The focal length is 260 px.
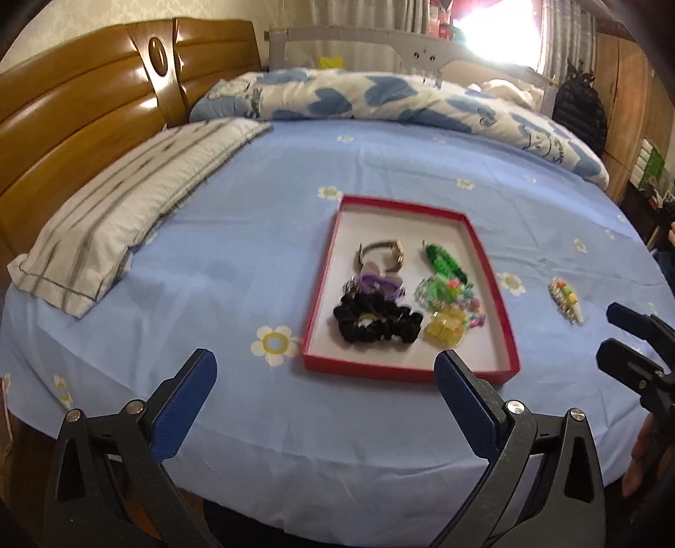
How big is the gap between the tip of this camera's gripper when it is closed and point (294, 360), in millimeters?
113

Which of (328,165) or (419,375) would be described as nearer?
(419,375)

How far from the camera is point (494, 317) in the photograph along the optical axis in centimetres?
25.7

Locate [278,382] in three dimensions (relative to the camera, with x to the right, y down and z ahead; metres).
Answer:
(-0.042, 0.093, 0.216)

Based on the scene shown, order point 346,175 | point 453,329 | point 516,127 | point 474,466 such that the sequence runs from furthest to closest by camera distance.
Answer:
point 516,127, point 346,175, point 453,329, point 474,466

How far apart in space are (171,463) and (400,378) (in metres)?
0.222

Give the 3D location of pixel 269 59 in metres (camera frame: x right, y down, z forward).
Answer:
(-0.368, -1.427, 1.226)

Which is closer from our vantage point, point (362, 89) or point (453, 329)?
point (453, 329)

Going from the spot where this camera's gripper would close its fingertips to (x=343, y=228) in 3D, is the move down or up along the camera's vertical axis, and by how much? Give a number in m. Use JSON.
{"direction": "up", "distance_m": 0.109}

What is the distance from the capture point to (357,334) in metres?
0.237

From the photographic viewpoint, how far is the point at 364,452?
0.570ft

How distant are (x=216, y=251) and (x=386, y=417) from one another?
0.297 meters

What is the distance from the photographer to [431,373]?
0.652 feet

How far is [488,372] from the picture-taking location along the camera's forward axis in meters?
0.190

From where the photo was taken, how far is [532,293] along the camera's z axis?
29.3cm

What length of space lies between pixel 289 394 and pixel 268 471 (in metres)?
0.072

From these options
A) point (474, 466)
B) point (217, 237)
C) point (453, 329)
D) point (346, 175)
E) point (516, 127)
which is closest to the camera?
point (474, 466)

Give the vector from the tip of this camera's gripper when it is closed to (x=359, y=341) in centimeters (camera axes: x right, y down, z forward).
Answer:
(3.3, 2.7, 11.8)

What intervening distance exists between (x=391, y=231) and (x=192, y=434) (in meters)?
0.362

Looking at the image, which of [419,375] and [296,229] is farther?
[296,229]

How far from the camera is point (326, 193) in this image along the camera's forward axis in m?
0.451

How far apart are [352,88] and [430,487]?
1017 mm

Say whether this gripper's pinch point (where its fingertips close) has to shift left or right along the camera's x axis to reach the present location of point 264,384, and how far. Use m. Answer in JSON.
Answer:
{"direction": "left", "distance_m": 0.054}

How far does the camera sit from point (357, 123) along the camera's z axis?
30.45 inches

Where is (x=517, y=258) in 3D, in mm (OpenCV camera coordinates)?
(315, -32, 344)

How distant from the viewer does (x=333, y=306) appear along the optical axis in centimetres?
27.9

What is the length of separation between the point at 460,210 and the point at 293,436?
452mm
